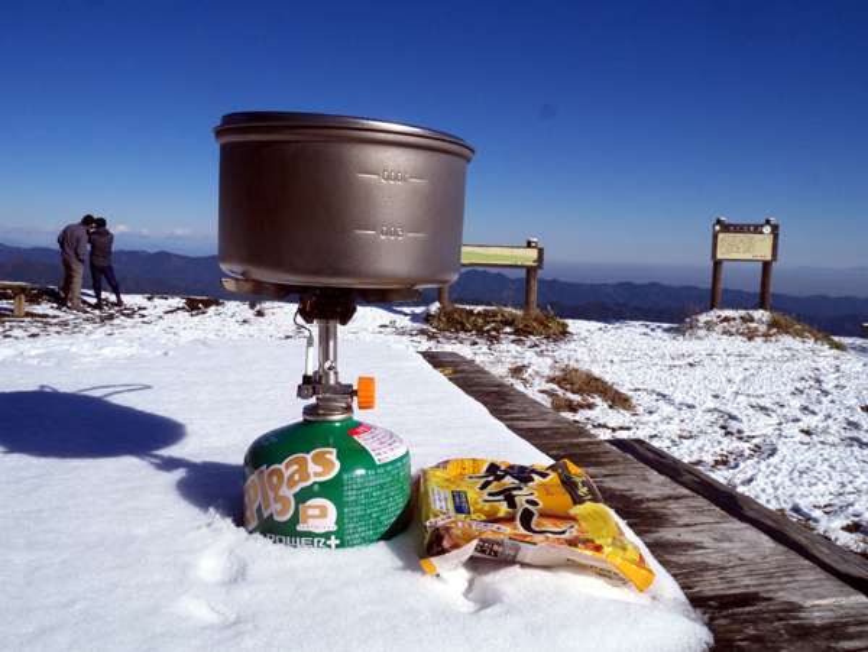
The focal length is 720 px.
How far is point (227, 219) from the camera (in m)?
0.421
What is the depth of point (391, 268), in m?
0.401
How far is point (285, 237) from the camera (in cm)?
39.8
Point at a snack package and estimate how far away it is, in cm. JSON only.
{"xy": [522, 518], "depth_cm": 44.3}
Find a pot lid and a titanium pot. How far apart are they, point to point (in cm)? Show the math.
Pot lid: pixel (327, 123), depth ≈ 39.0 cm
Titanium pot: pixel (339, 200), depth ≈ 39.7 cm
Offset across the image ≈ 4.1 cm
Depth offset = 39.7 − 39.0 = 0.7 cm
Distance = √(offset across the image² + depth offset²) = √(4.1² + 0.7²) = 4.2 cm
